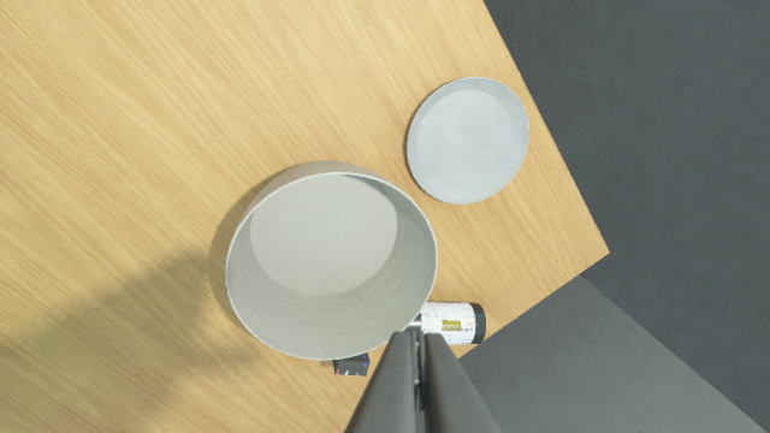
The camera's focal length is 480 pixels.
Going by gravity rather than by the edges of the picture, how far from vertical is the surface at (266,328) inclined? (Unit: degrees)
6
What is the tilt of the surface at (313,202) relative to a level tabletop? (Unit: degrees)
0
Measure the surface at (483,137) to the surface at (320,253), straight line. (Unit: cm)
23.4
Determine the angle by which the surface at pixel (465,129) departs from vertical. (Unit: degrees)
90
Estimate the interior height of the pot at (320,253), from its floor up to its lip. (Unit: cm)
10.0
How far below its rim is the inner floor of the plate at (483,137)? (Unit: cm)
1.4
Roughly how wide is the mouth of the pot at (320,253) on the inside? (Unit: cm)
20.6
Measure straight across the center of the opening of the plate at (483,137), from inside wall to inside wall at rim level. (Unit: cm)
14.4
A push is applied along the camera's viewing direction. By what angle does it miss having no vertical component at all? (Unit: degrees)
64
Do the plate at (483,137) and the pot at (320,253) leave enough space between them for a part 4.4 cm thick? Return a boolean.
False
